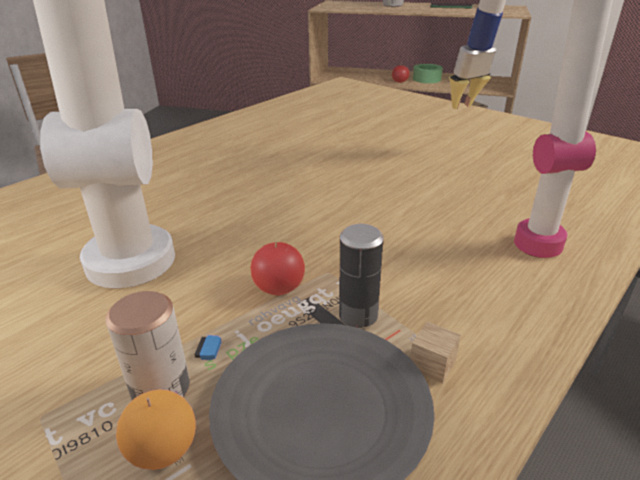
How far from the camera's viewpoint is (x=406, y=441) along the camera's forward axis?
49.5 cm

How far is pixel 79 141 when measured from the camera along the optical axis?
2.057 feet

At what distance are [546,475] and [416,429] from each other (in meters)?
1.151

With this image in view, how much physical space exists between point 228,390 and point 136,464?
0.393 feet

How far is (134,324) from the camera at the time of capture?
485 mm

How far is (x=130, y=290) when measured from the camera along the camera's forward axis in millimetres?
725

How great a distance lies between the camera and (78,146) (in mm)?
626

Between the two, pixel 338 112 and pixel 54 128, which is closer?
pixel 54 128

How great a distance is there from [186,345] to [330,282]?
22.5 centimetres

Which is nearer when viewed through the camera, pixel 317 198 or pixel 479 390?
pixel 479 390

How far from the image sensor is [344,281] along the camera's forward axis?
24.27 inches

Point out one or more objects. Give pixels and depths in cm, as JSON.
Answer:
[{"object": "plug", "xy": [208, 347], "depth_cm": 61.3}, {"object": "block", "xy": [435, 351], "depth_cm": 55.8}]

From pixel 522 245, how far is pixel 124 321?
0.599m

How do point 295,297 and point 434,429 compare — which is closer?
point 434,429

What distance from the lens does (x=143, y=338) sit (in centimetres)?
48.5

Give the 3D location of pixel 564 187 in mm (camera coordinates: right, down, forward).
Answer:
(359, -77, 727)

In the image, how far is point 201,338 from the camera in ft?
2.061

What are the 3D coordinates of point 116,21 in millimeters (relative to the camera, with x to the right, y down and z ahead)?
(-1478, -1587, 3600)
